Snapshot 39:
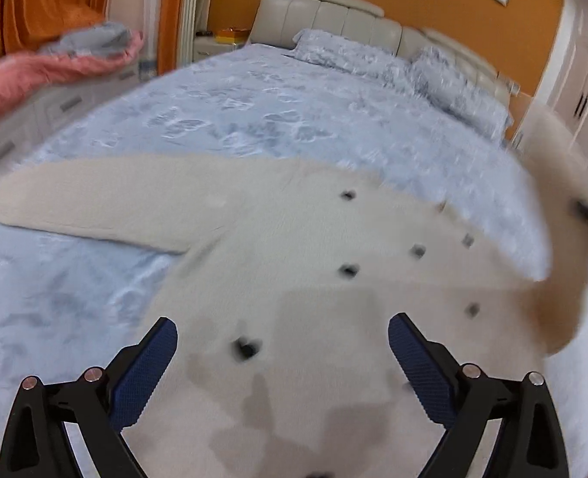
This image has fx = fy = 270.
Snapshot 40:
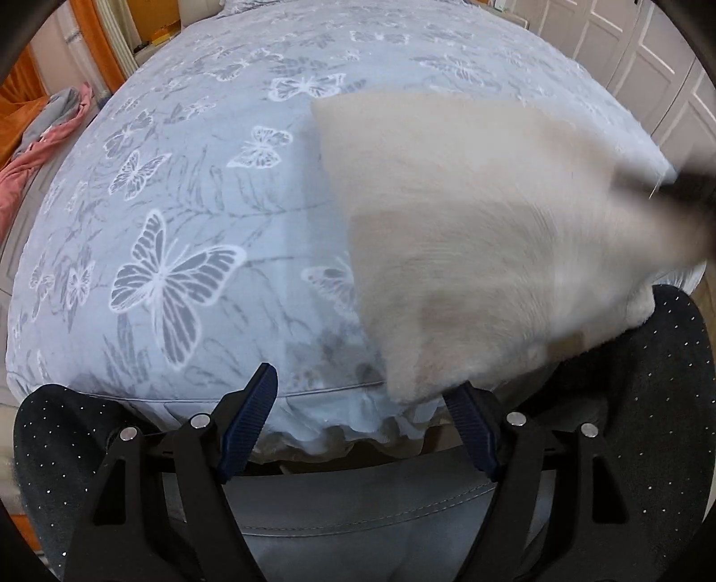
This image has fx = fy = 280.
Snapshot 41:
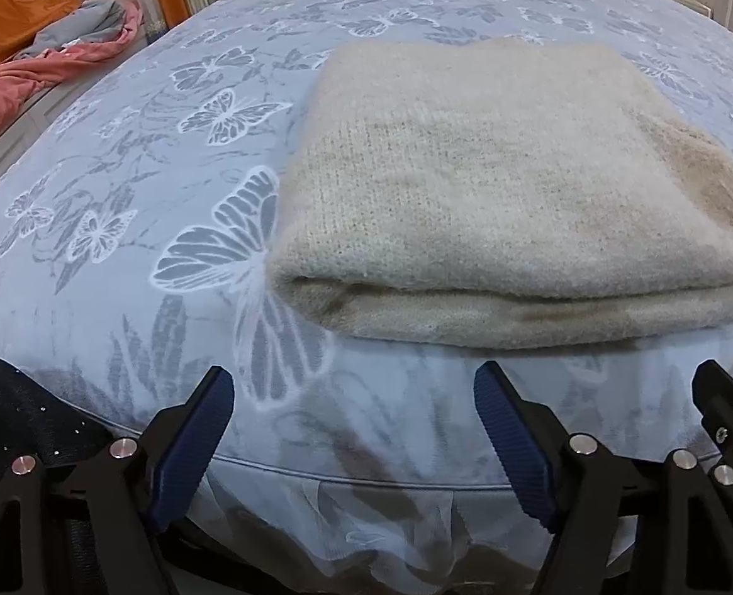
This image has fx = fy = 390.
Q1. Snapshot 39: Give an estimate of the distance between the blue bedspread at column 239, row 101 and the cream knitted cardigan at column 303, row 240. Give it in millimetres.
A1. Roughly 452 millimetres

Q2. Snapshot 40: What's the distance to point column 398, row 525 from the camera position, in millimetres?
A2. Roughly 116 millimetres

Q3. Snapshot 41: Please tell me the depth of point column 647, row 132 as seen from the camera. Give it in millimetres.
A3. Roughly 144 millimetres

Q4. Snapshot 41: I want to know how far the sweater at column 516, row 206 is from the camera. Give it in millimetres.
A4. Roughly 128 millimetres

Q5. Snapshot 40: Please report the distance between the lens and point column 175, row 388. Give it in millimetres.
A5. Roughly 174 millimetres

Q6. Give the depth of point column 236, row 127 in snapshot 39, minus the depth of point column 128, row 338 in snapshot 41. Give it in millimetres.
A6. 304 millimetres

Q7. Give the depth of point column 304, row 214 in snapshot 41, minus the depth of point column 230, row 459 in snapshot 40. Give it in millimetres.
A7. 66 millimetres

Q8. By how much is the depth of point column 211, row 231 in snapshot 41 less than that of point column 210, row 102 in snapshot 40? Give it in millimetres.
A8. 78 millimetres

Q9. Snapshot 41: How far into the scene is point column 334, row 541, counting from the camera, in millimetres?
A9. Roughly 158 millimetres

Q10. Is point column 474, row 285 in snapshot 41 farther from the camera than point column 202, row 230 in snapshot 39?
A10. Nope

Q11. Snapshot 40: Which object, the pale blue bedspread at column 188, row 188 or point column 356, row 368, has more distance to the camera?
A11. The pale blue bedspread at column 188, row 188

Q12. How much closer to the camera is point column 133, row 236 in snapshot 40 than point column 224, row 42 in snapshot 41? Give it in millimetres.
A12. 275 millimetres

